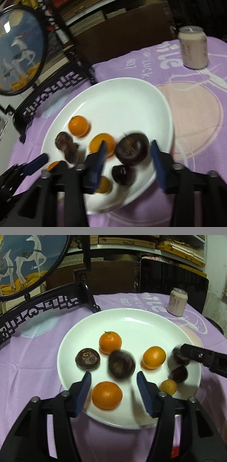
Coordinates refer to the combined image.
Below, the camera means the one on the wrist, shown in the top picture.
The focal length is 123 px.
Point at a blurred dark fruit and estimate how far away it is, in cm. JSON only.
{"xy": [132, 148], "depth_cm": 14.3}
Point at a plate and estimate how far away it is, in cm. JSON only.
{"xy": [123, 95], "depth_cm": 24.4}
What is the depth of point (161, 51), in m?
0.343
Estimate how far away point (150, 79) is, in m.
0.270
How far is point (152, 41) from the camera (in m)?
0.832
